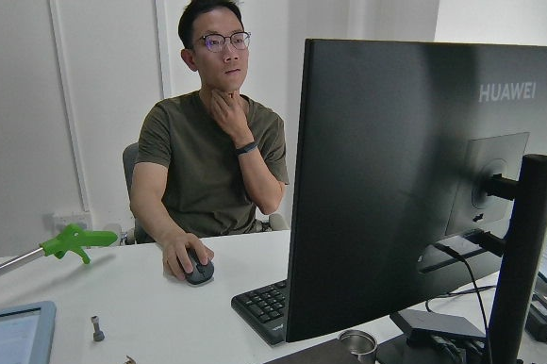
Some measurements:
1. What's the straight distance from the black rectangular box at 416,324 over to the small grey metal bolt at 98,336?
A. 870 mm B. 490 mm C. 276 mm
B. 490 mm
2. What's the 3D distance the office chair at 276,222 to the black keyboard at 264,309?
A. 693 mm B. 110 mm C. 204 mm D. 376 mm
A. 693 mm
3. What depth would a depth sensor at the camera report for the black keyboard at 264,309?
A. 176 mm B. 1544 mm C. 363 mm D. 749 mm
D. 749 mm
